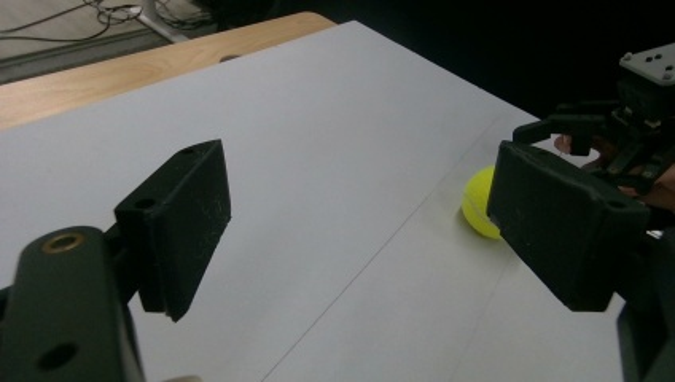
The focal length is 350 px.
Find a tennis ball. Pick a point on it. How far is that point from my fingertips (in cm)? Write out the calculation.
Where the fingertips would meet: at (352, 176), depth ≈ 10.8 cm
Tennis ball: at (476, 190), depth ≈ 30.0 cm
Ahead = object depth - fingertip depth = 30.0 - 10.8 = 19.2 cm
Right of the fingertips ≈ 11.6 cm
Down from the fingertips ≈ 0.4 cm
Distance = √(ahead² + right² + down²) = √(19.2² + 11.6² + 0.4²) = 22.4 cm
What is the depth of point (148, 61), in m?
0.444
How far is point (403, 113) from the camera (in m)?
0.442
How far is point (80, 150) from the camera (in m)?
0.294
